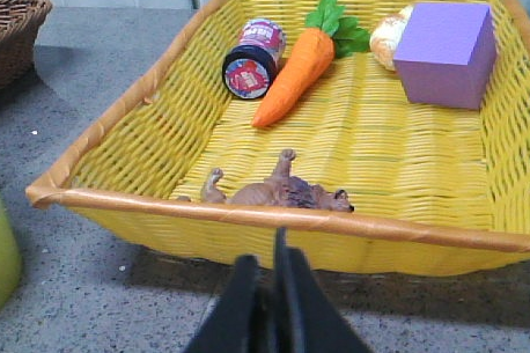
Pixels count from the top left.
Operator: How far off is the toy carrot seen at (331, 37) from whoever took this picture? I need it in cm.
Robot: 56 cm
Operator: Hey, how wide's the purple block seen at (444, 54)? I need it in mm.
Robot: 82 mm
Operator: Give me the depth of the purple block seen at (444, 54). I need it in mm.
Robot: 437 mm
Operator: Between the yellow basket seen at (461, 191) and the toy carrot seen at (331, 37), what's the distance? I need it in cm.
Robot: 23 cm
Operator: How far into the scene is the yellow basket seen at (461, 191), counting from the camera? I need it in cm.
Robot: 39 cm
